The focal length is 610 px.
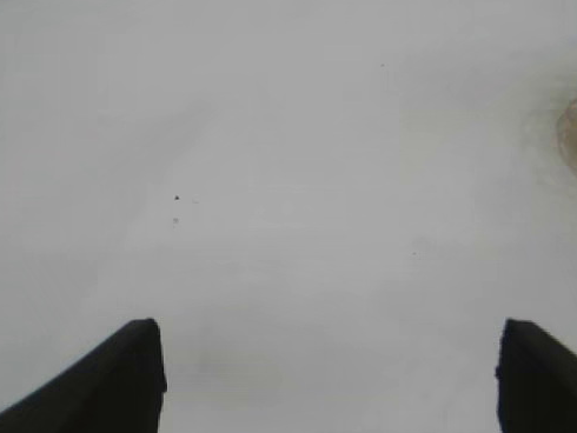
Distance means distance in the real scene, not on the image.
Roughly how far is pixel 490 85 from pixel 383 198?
14.8 centimetres

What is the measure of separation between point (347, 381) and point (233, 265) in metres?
0.11

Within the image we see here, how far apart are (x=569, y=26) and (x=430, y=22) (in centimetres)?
12.2

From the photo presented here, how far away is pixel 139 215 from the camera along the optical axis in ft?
1.39

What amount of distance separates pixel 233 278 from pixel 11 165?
190mm

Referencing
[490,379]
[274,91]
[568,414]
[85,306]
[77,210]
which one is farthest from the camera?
[274,91]

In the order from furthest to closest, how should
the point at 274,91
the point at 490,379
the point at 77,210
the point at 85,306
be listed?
the point at 274,91 > the point at 77,210 > the point at 85,306 > the point at 490,379

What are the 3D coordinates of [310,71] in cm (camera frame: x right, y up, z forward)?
(1.8, 12.0, 50.2)

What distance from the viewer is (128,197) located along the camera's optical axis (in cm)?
43.3

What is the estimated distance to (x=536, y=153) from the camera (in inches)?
17.41

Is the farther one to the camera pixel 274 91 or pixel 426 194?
pixel 274 91

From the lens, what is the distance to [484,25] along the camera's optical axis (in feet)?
1.74

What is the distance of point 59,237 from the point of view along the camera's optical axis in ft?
1.37

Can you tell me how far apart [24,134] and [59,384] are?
419 mm

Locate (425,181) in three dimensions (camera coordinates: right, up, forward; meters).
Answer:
(0.098, 0.025, 0.431)

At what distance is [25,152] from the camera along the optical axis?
0.46 metres

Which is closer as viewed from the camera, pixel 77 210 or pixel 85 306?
pixel 85 306

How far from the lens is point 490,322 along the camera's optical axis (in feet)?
1.20

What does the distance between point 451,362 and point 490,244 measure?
0.299 ft

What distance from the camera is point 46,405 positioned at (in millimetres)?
89

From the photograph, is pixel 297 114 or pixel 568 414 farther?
pixel 297 114

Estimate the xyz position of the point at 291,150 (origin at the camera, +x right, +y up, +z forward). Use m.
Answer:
(0.002, 0.049, 0.453)

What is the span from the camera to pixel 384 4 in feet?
1.81
